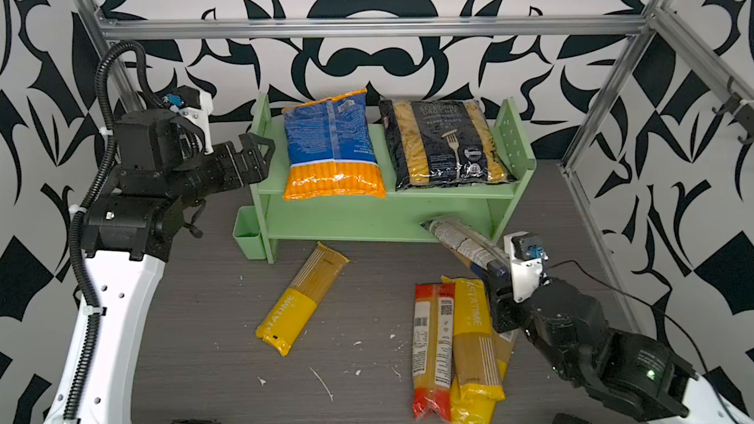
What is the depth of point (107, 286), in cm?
41.4
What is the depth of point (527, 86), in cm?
109.1
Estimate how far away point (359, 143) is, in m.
0.805
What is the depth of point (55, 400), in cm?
38.5
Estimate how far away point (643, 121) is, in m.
0.971
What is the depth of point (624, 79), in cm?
103.1
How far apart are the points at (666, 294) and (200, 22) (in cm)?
116.0
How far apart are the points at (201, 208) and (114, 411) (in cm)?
26.7
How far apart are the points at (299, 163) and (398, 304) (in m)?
0.392
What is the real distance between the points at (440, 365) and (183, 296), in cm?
57.9
